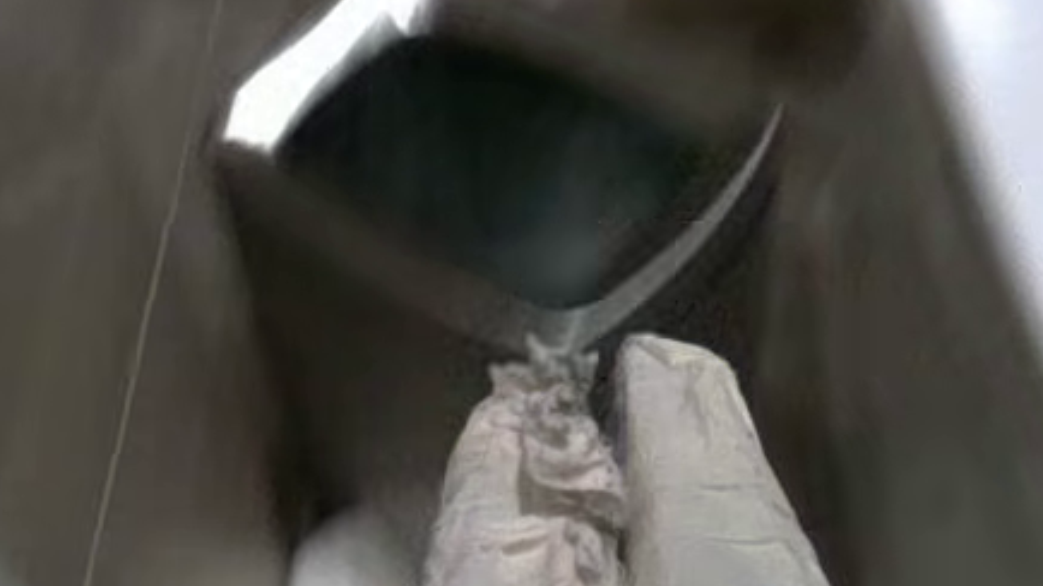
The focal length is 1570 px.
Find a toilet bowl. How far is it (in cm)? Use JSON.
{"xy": [493, 181], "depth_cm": 77.2}
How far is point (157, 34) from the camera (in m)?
0.67
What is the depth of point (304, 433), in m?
0.81
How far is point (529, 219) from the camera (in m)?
0.78
